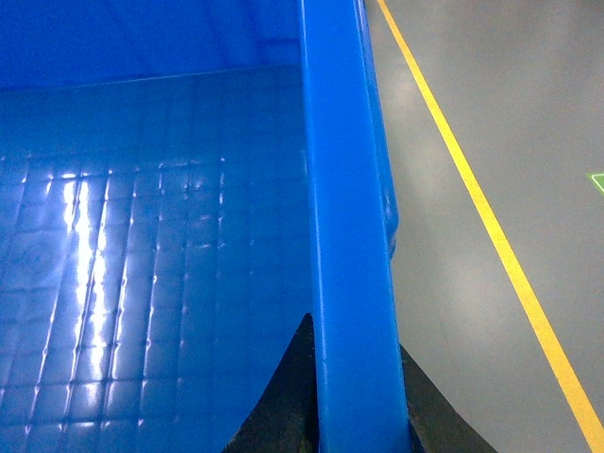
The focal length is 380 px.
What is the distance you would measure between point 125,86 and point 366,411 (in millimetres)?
319

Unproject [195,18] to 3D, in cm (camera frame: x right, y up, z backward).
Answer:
(-7.7, 14.6, -25.5)

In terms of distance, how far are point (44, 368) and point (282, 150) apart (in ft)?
0.680

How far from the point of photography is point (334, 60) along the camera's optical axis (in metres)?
0.092

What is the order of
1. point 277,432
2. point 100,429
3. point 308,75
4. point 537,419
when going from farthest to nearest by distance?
point 537,419 > point 100,429 > point 308,75 > point 277,432

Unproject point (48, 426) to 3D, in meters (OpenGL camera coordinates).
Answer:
(-0.153, -0.113, -0.221)

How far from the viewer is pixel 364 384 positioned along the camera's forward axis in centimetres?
6.5

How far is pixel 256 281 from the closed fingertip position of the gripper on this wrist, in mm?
145

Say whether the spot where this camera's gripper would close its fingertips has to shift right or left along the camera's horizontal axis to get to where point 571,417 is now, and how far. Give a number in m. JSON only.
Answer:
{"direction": "right", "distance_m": 0.749}

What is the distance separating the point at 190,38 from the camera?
0.884 feet

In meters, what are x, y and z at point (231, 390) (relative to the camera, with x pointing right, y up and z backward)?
(-0.045, -0.091, -0.219)

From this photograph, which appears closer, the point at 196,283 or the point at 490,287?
the point at 196,283

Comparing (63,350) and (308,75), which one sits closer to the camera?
(308,75)

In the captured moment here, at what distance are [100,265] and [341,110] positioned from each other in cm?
22.7

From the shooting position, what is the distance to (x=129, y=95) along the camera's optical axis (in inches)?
11.68

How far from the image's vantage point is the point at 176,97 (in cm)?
29.3

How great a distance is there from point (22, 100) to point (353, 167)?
0.338 meters

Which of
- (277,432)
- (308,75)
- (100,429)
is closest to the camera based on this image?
(277,432)

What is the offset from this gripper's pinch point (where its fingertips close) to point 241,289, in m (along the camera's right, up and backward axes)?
(-0.052, -0.012, -0.137)

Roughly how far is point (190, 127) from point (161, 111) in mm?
28

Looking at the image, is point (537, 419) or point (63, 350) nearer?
point (63, 350)

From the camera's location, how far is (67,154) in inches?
11.22

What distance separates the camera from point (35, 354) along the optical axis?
0.236m

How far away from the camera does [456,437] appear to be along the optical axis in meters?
0.063

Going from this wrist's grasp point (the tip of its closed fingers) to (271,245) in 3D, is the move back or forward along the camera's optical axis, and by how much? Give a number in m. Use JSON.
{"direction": "forward", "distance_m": 0.147}

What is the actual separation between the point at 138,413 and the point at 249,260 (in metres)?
0.110

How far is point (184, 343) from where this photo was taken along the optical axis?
0.744 feet
